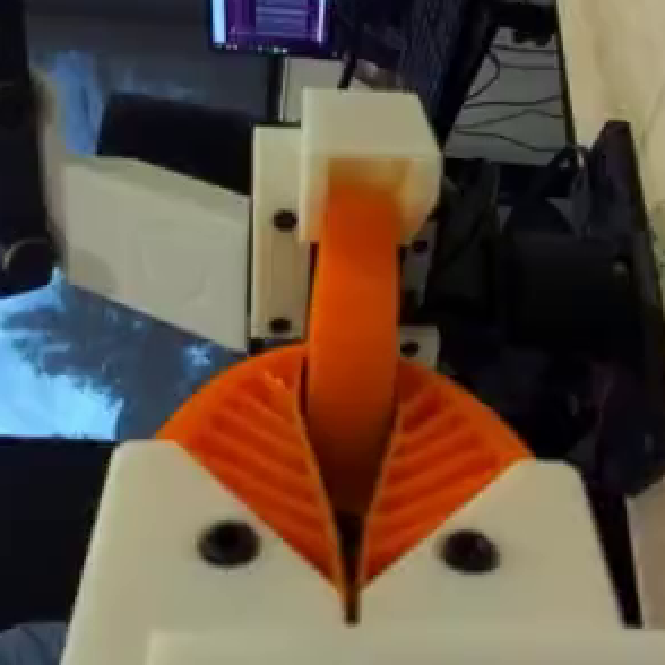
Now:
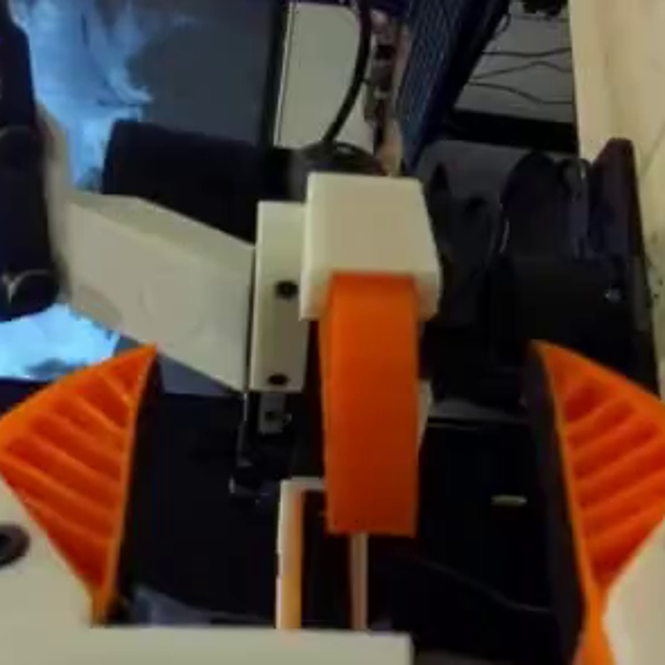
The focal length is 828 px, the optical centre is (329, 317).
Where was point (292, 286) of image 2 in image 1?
[291, 214]
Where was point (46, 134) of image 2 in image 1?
[40, 93]
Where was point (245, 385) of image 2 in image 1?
[246, 338]
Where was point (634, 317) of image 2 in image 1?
[642, 291]
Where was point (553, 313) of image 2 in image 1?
[559, 287]
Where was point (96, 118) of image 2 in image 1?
hidden
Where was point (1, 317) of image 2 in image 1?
out of view
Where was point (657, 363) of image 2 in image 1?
out of view
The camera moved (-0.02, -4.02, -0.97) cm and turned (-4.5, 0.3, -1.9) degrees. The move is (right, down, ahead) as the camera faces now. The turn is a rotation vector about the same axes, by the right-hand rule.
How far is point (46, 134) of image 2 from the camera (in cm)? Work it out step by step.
Match in image 1: (40, 93)
Lens distortion: small
Corrected for the turn = (40, 93) rotated by (4.5, -0.3, 1.9) degrees = (37, 11)
Shift in y = 11 - 134 = -123 px
Pixels from centre = 11 - 317 = -306 px
Depth = (focal length * move down - pixels from centre * move ahead) / shift = (828 * (-4.02) - (-306) * (-0.97)) / (-123) = (-3328.56 - 296.82) / (-123) = -3625.38 / (-123) = 29.5 cm
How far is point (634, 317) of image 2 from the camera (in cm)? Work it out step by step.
Match in image 1: (642, 291)
Lens distortion: small
Corrected for the turn = (642, 291) rotated by (4.5, -0.3, 1.9) degrees = (640, 236)
Shift in y = 236 - 317 = -81 px
Pixels from centre = 236 - 317 = -81 px
Depth = (focal length * move down - pixels from centre * move ahead) / shift = (828 * (-4.02) - (-81) * (-0.97)) / (-81) = (-3328.56 - 78.57) / (-81) = -3407.13 / (-81) = 42.1 cm
